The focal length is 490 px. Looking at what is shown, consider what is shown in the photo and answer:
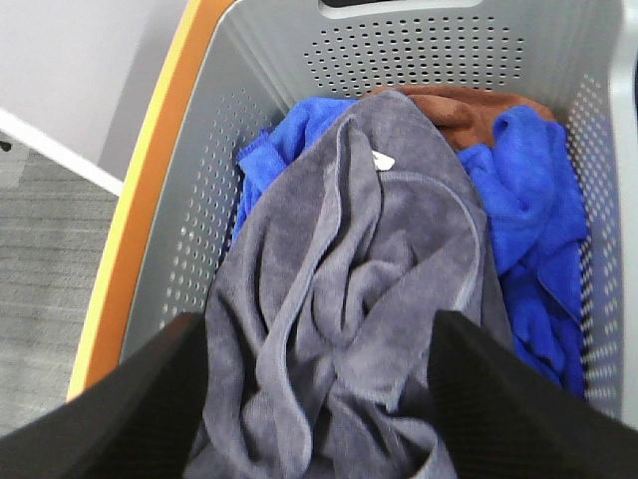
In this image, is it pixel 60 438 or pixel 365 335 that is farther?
pixel 365 335

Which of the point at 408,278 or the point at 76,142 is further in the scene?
the point at 76,142

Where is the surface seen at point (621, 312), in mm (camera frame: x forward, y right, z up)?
(225, 138, -43)

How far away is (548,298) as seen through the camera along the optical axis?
12.18 inches

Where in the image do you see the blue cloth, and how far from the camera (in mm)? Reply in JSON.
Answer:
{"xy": [538, 200], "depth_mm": 317}

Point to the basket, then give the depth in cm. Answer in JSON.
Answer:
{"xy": [419, 50], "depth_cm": 38.4}

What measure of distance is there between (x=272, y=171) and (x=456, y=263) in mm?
151

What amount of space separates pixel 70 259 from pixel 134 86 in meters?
1.271

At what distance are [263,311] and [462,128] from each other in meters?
0.222

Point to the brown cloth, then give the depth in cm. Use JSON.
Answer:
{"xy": [469, 105], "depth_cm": 40.4}

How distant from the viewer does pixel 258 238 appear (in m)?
0.339

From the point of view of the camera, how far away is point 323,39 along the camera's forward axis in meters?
0.388

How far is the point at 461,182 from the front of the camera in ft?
1.034

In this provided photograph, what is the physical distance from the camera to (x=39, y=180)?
1.697 m

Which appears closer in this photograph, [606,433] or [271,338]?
[606,433]

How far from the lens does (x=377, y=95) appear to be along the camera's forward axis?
0.370 meters

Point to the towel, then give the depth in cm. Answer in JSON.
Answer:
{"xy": [399, 220], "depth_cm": 32.0}

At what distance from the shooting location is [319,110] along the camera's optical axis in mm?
397

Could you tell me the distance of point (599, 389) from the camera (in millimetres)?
248

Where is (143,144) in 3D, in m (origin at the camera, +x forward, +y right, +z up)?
(0.300, -0.106, 0.044)

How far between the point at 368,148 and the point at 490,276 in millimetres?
117
